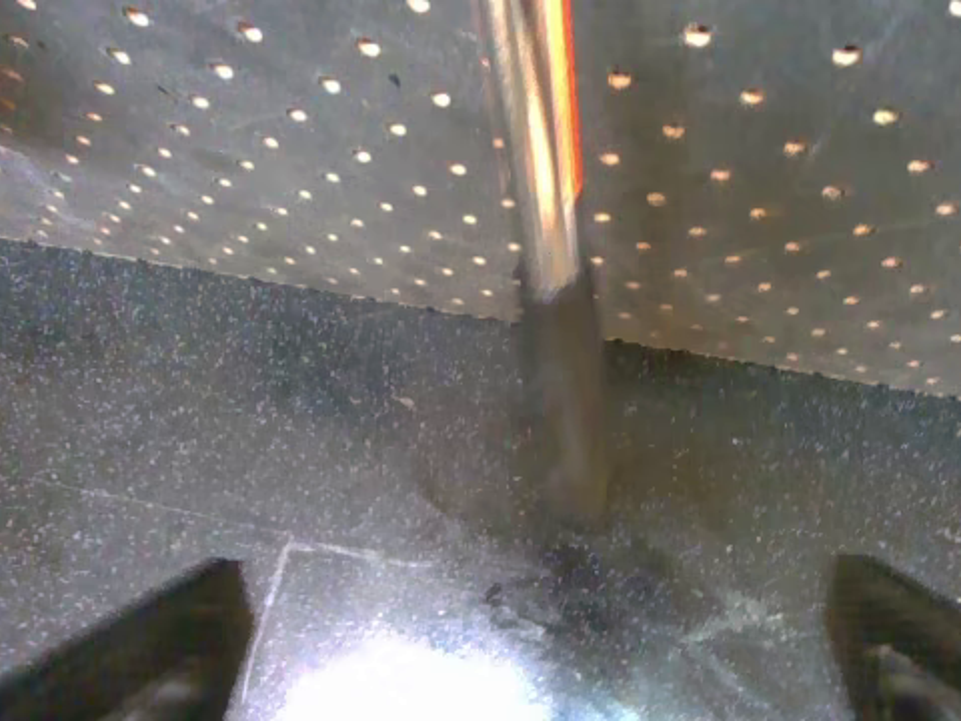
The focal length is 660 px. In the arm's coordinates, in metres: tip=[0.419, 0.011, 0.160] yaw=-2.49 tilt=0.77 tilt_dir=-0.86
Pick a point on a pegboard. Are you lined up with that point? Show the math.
Pegboard: pixel (883, 197)
Where the gripper would land, going straight down: (561, 556)
Offset right in the image ≈ 0.074 m
Offset up in the image ≈ 0.082 m
Image right, in the arm's axes = (cos(yaw), sin(yaw)) = (cos(-2.49), sin(-2.49)) = (-0.795, -0.606)
Image up, in the arm's axes = (-sin(yaw), cos(yaw)) = (0.606, -0.795)
Move = offset right × image right + offset up × image up = 0.074 × (-0.795, -0.606) + 0.082 × (0.606, -0.795) = (-0.009, -0.110) m
New position = tip + move = (0.419, 0.011) + (-0.009, -0.110) = (0.410, -0.099) m
Length of the move = √((-0.009)² + (-0.110)²) = 0.110 m
Lined up (within 0.02 m)? 0.110 ≥ 0.02, so no
